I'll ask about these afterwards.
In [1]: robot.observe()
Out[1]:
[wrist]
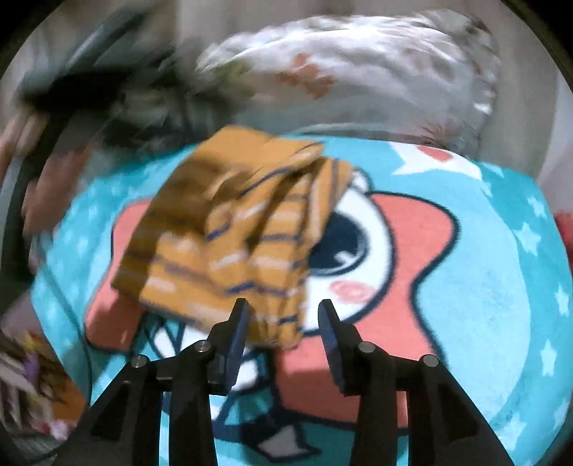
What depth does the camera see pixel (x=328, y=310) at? about 10.4 cm
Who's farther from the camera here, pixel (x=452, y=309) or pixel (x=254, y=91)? pixel (x=254, y=91)
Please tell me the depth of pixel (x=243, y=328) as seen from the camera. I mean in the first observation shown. about 10.3 cm
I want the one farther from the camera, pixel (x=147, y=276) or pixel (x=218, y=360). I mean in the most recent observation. pixel (x=147, y=276)
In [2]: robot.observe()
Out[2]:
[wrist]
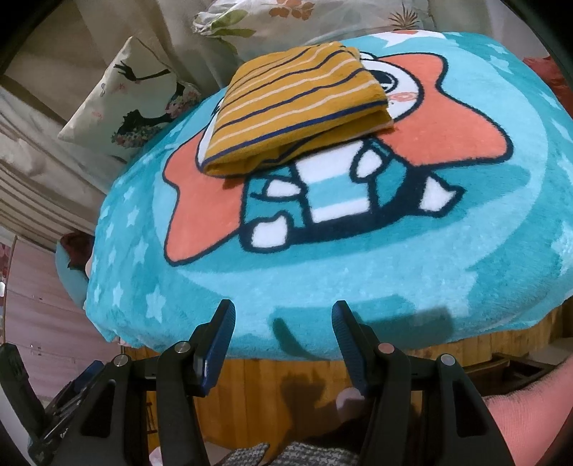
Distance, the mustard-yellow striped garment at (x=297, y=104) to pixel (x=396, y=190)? about 12.3 cm
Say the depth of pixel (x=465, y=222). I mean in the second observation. about 12.6 cm
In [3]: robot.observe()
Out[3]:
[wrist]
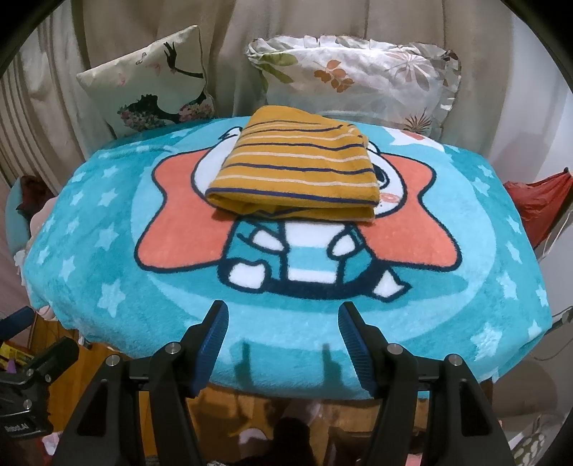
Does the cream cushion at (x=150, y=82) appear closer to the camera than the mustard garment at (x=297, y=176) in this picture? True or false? false
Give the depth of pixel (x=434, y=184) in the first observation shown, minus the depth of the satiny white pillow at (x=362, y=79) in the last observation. -10.7 cm
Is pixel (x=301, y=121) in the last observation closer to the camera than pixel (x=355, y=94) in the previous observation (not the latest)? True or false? false
